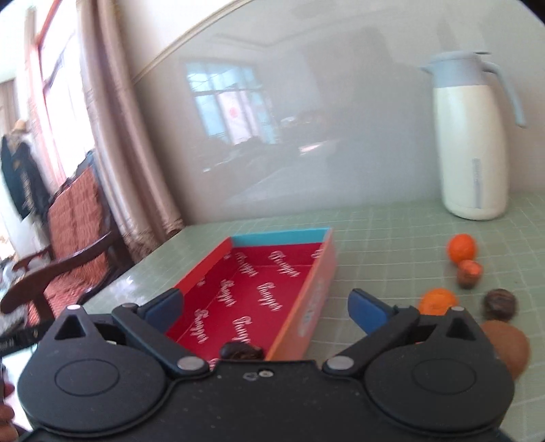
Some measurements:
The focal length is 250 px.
I'm wondering how far the small brown-orange fruit at (469, 272) is from the white jug at (473, 143). Don't use digits.
Answer: Twenty centimetres
distance pixel (304, 302) and the green checked table at (392, 231)
Don't use digits.
Answer: Twenty-three centimetres
How far from pixel (352, 145) is the dark brown fruit at (243, 350)? Don't use digits.
Answer: Forty-three centimetres
depth from camera for the white jug at (473, 143)
Don't use digits.
Answer: Twenty-five centimetres
Tell me the distance from the camera to the small brown-orange fruit at (469, 272). Don't use digits.
Answer: Nineteen centimetres
Find how much deeper the green checked table at (392, 231) is than the dark brown fruit at (243, 350) in this image. Don't use digits.
Answer: Sixteen centimetres
Say how far pixel (377, 269) is from the shallow red box at (259, 292). Don't use digits.
Answer: Sixteen centimetres
